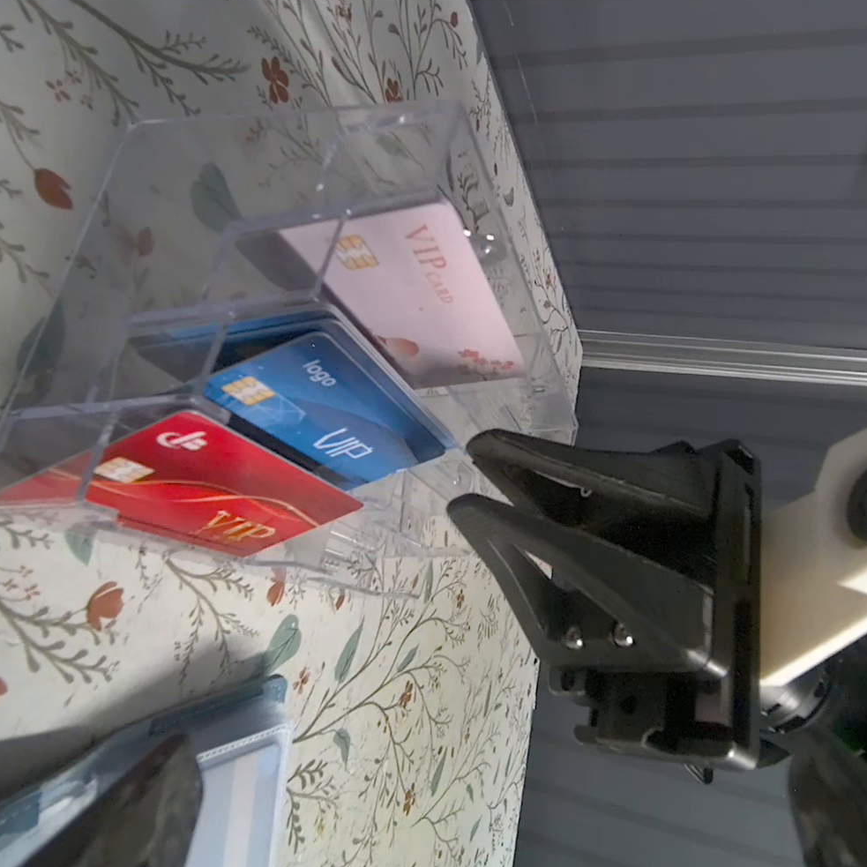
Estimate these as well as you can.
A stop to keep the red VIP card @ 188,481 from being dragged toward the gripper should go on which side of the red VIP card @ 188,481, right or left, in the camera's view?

Right.

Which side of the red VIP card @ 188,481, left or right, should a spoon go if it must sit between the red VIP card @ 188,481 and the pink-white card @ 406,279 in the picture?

Right.

